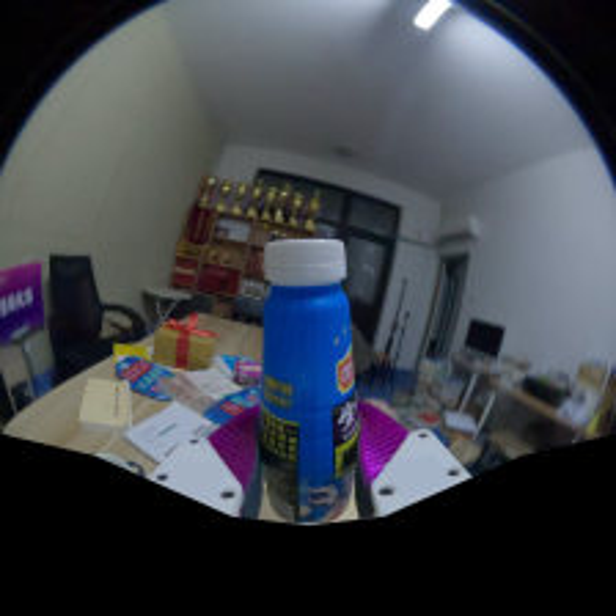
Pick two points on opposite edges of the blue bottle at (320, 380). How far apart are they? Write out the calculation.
Physical span ≈ 3.7 cm
Endpoints: (262, 380), (353, 380)
Apparent span = 353 − 262 = 91 px
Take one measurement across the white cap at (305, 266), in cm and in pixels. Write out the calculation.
Physical span ≈ 1.6 cm
Endpoints: (305, 240), (305, 284)
Apparent span = 284 − 240 = 44 px
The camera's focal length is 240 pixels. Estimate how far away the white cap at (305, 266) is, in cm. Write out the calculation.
Depth = focal length × physical span / apparent span = 240 × 1.6 / 44 = 8.7 cm
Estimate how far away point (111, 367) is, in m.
0.510
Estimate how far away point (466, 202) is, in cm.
263.3
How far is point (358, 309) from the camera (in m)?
3.471
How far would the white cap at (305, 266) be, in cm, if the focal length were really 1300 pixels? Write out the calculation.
Depth = focal length × physical span / apparent span = 1300 × 1.6 / 44 = 47.3 cm
